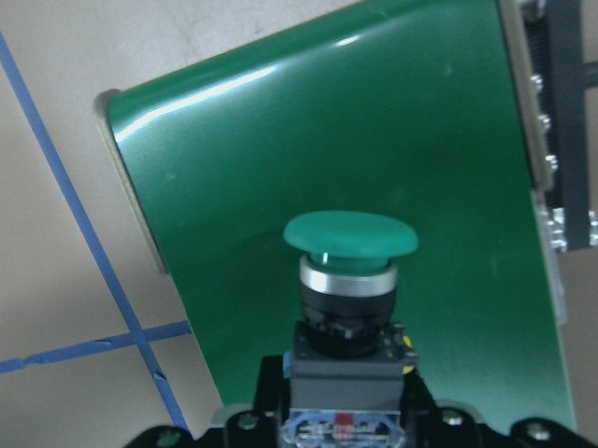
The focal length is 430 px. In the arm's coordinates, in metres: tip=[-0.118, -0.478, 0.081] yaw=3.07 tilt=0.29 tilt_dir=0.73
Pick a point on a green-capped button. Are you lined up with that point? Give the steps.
Green-capped button: pixel (351, 242)
Going straight down, the gripper lands at: (334, 380)
Error right in the image ≈ 0.006 m
Error up in the image ≈ 0.060 m
Image right, in the arm's axes = (cos(yaw), sin(yaw)) = (cos(3.07), sin(3.07)) = (-0.997, 0.072)
Image up, in the arm's axes = (-sin(yaw), cos(yaw)) = (-0.072, -0.997)
Move = error right × image right + error up × image up = 0.006 × (-0.997, 0.072) + 0.060 × (-0.072, -0.997) = (-0.010, -0.059) m
Goal = tip + move = (-0.118, -0.478) + (-0.010, -0.059) = (-0.128, -0.537) m
Length of the move = √((-0.010)² + (-0.059)²) = 0.060 m
Lined up (within 0.02 m)? 0.060 ≥ 0.02, so no
